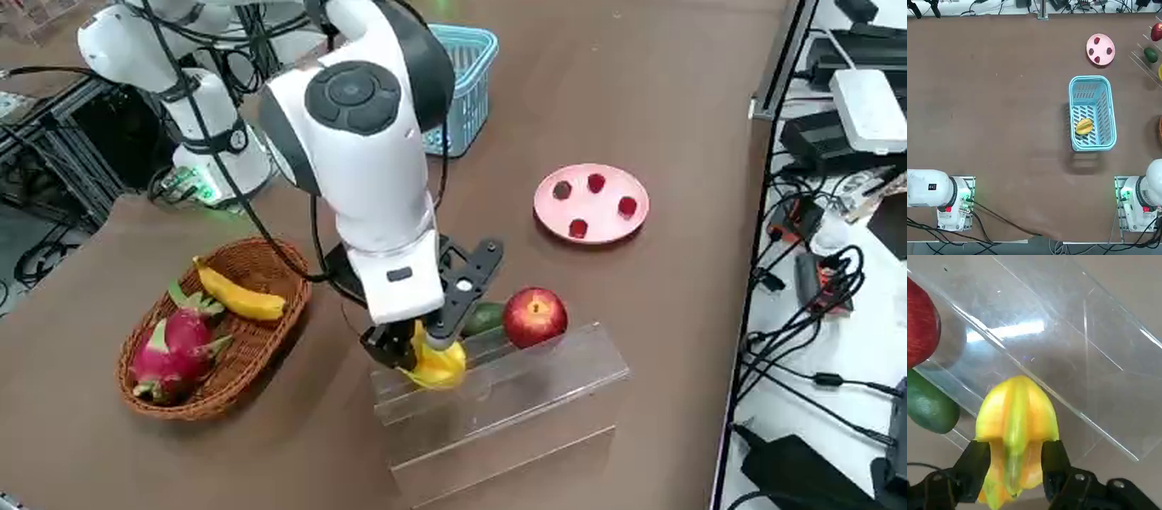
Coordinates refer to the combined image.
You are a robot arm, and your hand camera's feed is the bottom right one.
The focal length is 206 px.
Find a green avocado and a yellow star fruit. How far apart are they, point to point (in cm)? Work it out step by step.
Green avocado: pixel (926, 404), depth ≈ 22.5 cm
Yellow star fruit: pixel (1016, 420), depth ≈ 14.8 cm
Offset across the image ≈ 10.5 cm
Depth offset = 22.5 - 14.8 = 7.7 cm
Distance = √(offset across the image² + depth offset²) = √(10.5² + 7.7²) = 13.0 cm
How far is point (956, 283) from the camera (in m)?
0.278
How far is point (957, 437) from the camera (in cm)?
32.3
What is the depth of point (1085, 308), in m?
0.279
